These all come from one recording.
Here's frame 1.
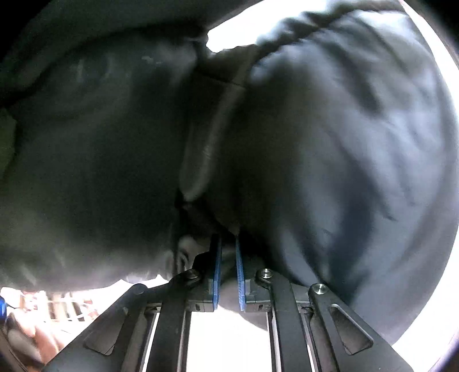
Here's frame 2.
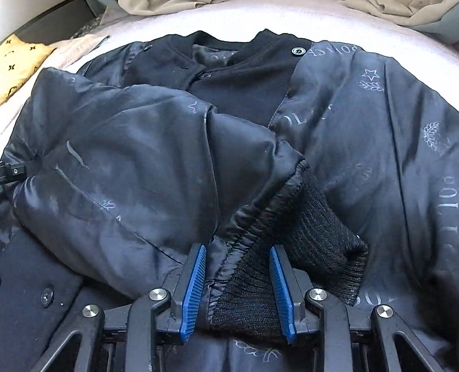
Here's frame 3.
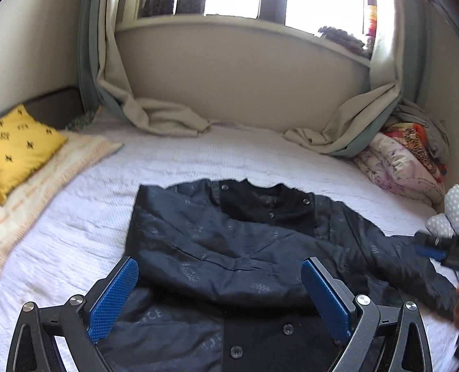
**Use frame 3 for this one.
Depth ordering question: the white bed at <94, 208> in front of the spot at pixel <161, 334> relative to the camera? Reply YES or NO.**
NO

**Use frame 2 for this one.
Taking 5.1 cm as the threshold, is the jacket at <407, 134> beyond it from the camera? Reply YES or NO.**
YES

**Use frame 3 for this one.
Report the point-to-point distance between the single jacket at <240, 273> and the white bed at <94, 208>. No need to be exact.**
The white bed at <94, 208> lies at a distance from the single jacket at <240, 273> of about 34 cm.

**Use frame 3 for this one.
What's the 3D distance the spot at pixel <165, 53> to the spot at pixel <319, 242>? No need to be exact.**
In the real scene, the spot at pixel <165, 53> and the spot at pixel <319, 242> are separated by 93 cm, point to point.

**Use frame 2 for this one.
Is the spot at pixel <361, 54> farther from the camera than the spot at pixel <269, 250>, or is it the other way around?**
Comparing how far the spot at pixel <361, 54> and the spot at pixel <269, 250> are from the camera, the farther is the spot at pixel <361, 54>.

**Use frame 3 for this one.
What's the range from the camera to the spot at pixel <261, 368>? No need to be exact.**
Looking through the camera, the spot at pixel <261, 368> is about 14 cm away.

